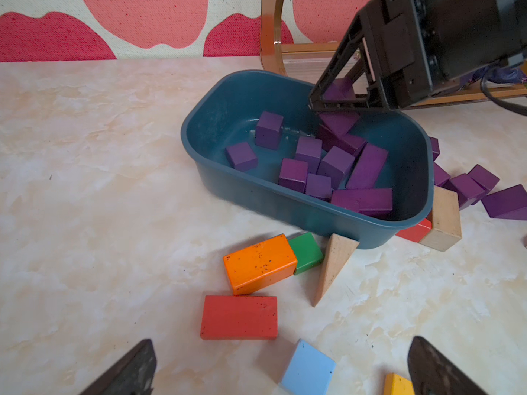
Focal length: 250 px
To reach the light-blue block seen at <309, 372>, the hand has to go right.
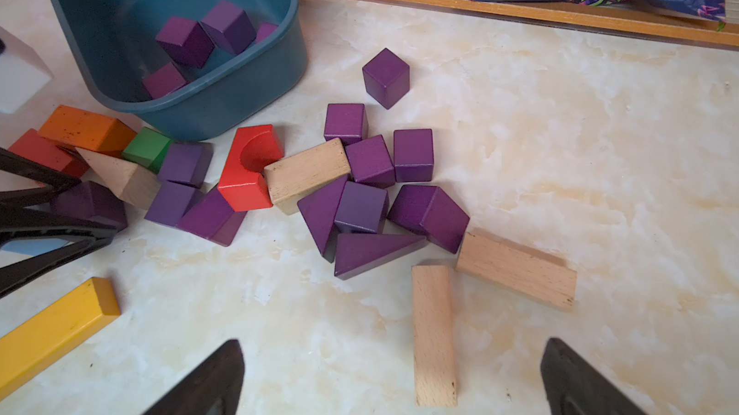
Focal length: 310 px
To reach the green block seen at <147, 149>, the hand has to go left.
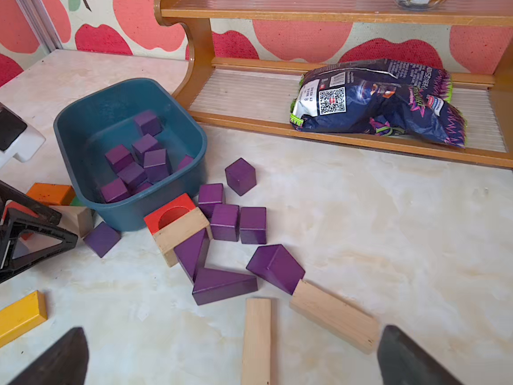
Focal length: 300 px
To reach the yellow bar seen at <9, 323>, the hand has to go left.
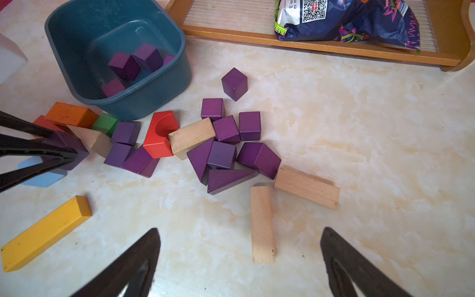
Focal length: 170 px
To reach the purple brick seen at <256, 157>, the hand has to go right.
